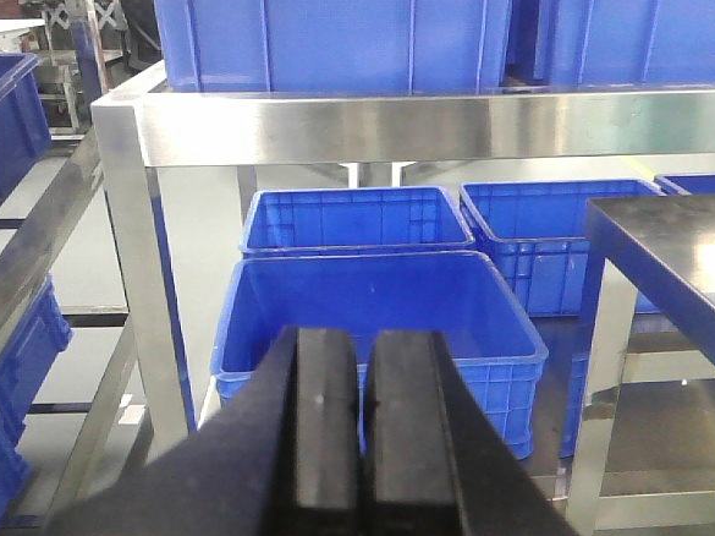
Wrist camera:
Query: How far would I have to move to get from the point at (452, 137) to the steel rail near (369, 122) in a straight line? Tell me briefly.
Result: Around 76 millimeters, point to point.
Query: how far away is the point at (430, 7) from the point at (601, 225)
Answer in a sentence.
Result: My estimate is 253 millimeters.
Query: For this image, determine the depth of the steel rail near (369, 122). Tell me briefly.
Result: Close to 534 millimeters.
Query: What's the camera depth reading for the point at (527, 109)? Answer in a sentence.
Result: That's 537 millimeters.
Query: How far would I have to move to get from the point at (522, 67) to the point at (131, 409) in a straight line? Answer in a sentence.
Result: It comes to 1131 millimeters.
Query: Along the viewing direction, how far away is the point at (452, 137)? Answer in a sentence.
Result: The camera is 543 millimeters from the point at (452, 137).
Query: Could you estimate how far the point at (131, 409) is from the camera? Tell me briefly.
Result: About 1374 millimeters.
